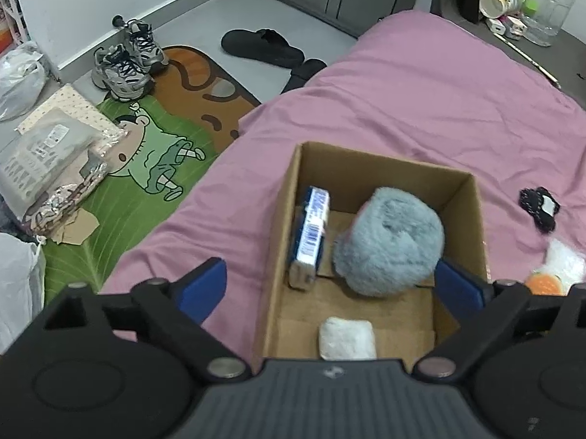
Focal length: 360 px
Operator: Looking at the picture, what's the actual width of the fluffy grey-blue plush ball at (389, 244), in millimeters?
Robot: Just about 78 millimeters.
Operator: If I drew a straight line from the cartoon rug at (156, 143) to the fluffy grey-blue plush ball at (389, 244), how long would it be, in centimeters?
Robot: I'd say 82.1 centimeters.
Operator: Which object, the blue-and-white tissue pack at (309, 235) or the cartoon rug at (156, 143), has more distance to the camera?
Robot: The cartoon rug is deeper.
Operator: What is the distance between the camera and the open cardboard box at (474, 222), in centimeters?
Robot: Somewhere near 27.7 centimeters.
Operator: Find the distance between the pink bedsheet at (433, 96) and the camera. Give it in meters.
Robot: It's roughly 0.484 meters from the lens.
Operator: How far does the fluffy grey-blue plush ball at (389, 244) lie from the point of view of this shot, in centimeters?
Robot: Depth: 27.4 centimeters.
